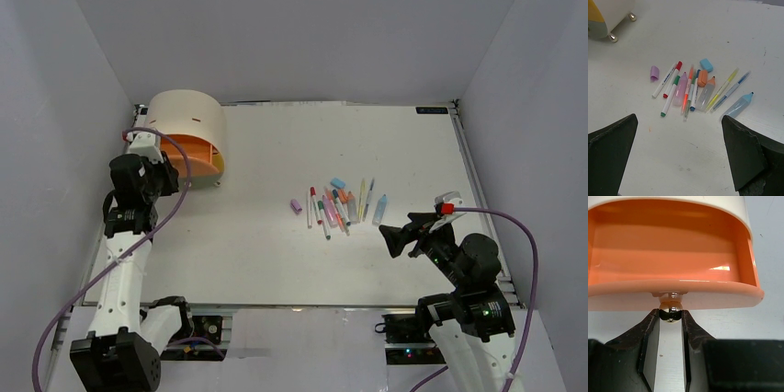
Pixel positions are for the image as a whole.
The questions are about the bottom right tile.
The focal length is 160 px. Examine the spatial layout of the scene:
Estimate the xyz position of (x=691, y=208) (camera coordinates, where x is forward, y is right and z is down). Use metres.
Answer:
(0.212, 0.007, -0.113)

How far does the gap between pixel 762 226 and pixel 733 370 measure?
1.704 ft

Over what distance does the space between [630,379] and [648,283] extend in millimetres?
67

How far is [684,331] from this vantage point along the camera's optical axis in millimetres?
95

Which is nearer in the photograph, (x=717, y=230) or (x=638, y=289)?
(x=638, y=289)

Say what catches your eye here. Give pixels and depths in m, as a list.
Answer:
- peach drawer [663,290]: 0.120 m

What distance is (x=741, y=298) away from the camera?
0.145 m

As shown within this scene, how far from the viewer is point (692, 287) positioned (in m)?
0.120

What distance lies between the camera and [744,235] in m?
0.192

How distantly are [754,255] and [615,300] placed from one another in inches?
15.63

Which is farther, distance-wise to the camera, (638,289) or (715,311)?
(715,311)

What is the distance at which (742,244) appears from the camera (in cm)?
19.6

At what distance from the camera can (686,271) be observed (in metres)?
0.193

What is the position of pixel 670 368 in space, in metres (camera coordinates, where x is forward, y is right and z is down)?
(0.326, -0.032, 0.153)

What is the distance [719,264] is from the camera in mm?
201

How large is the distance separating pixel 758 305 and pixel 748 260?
0.243 m

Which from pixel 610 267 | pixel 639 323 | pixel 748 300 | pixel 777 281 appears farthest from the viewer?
pixel 777 281

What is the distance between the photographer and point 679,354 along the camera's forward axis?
0.337 metres
